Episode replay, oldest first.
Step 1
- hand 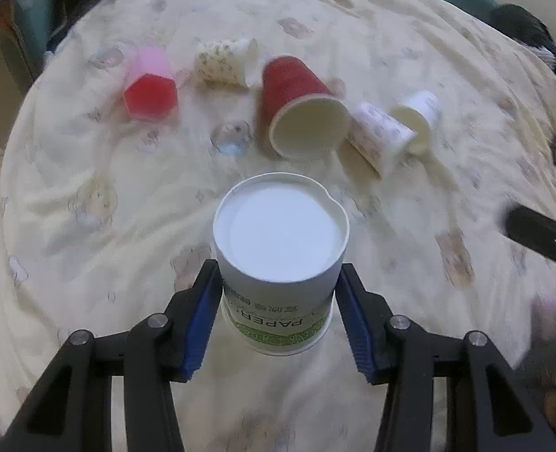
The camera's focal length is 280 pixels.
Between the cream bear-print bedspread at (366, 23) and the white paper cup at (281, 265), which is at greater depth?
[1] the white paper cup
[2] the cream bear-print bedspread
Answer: 2
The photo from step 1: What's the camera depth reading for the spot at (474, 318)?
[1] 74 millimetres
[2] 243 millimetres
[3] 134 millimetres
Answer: 2
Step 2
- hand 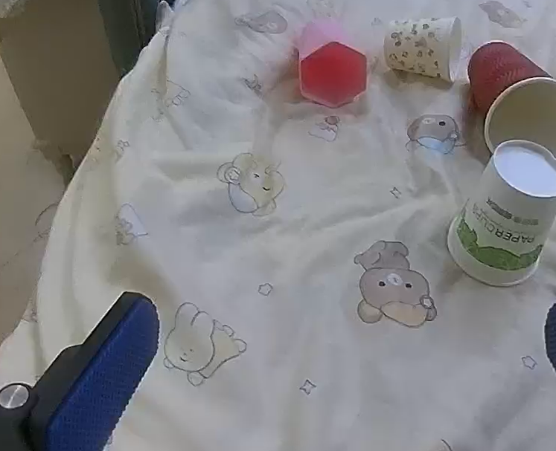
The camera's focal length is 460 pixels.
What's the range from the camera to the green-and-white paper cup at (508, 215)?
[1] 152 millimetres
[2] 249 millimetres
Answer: 2
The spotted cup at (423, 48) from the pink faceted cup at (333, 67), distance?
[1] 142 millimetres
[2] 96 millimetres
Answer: 2
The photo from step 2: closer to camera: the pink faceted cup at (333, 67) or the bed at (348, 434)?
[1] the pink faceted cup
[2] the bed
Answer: 2
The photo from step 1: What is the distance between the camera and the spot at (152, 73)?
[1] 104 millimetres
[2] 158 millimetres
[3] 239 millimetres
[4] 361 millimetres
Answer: 3
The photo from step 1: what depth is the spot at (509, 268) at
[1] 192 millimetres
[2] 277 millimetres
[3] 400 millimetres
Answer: 2
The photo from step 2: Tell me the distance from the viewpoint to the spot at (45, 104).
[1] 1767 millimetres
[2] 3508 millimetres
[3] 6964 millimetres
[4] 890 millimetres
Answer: 4
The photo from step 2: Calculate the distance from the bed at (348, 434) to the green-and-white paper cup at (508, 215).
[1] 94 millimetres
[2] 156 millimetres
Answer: 2
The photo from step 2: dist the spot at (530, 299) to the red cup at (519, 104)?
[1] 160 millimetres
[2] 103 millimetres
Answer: 1
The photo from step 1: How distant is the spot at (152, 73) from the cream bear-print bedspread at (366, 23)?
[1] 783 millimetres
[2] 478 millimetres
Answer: 2
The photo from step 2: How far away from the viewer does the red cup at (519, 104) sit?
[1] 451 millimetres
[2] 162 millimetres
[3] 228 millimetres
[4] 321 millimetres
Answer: 4
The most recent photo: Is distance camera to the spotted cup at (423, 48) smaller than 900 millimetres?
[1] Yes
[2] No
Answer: 1
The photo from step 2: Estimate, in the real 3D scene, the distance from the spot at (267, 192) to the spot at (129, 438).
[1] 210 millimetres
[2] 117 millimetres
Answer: 1
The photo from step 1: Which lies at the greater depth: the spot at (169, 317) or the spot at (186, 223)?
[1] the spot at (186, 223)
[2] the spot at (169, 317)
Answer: 1
